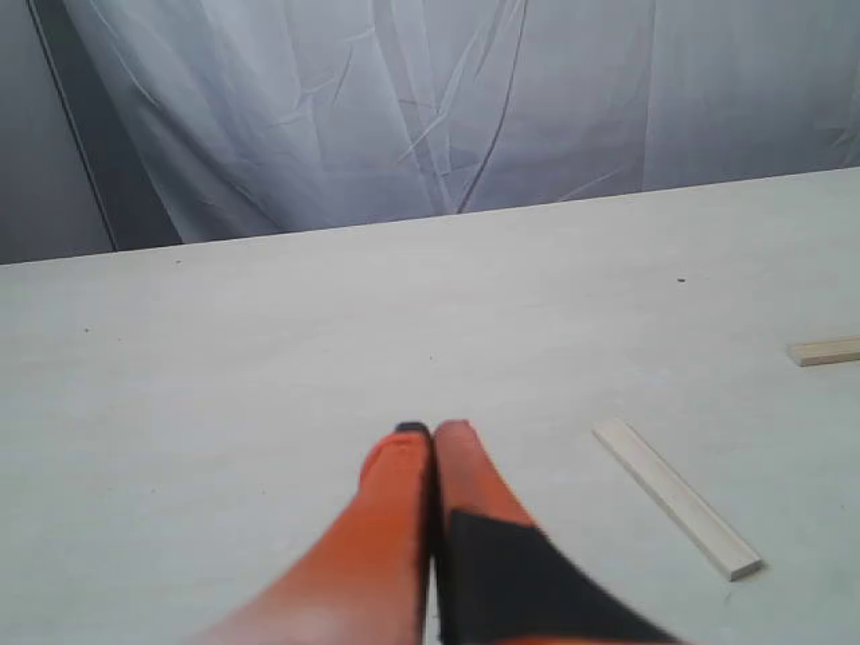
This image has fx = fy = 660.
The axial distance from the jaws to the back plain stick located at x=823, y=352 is 0.29 m.
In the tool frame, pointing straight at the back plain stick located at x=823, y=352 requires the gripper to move down.
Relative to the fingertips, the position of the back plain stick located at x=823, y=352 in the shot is higher.
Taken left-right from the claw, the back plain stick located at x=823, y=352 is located 0.25 m to the right.
